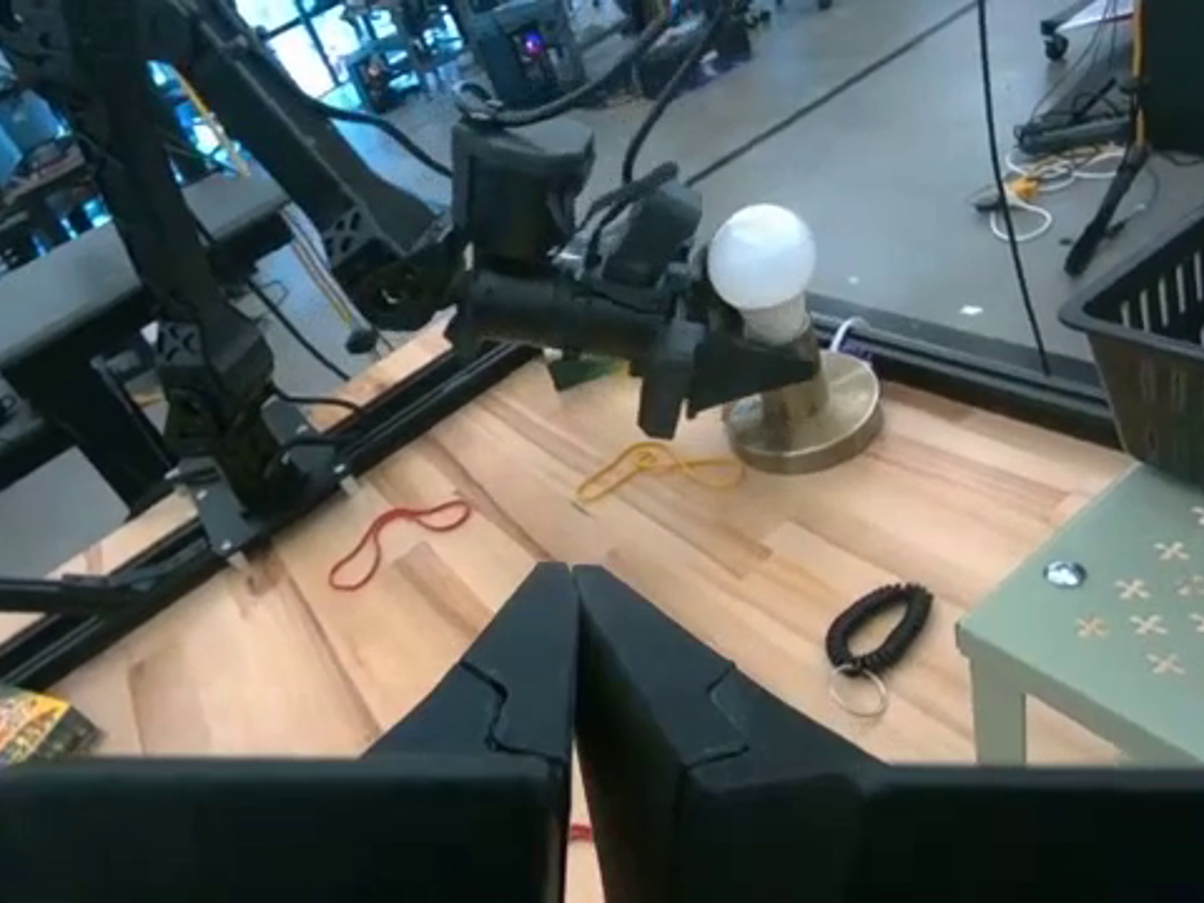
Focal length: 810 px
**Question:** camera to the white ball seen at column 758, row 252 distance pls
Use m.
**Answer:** 0.439

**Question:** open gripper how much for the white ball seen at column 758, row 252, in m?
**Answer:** 0.057

